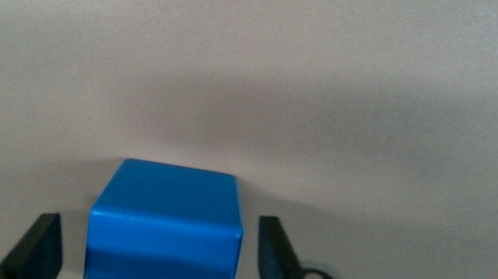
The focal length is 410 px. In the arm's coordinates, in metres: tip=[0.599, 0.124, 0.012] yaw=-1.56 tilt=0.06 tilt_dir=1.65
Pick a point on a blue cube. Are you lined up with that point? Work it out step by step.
Blue cube: pixel (162, 250)
Going straight down, the gripper lands at: (163, 231)
Gap right in the image ≈ 0.003 m
Gap up in the image ≈ 0.009 m (measured parallel to the ground, though from here the point appears below the landing spot)
Image right, in the arm's axes = (cos(yaw), sin(yaw)) = (cos(-1.56), sin(-1.56)) = (0.011, -1.000)
Image up, in the arm's axes = (-sin(yaw), cos(yaw)) = (1.000, 0.011)
Move = gap right × image right + gap up × image up = 0.003 × (0.011, -1.000) + 0.009 × (1.000, 0.011) = (0.009, -0.003) m
Goal = tip + move = (0.599, 0.124) + (0.009, -0.003) = (0.608, 0.121) m
Length of the move = √(0.009² + (-0.003)²) = 0.009 m
Lined up (within 0.02 m)? 0.009 < 0.02, so yes
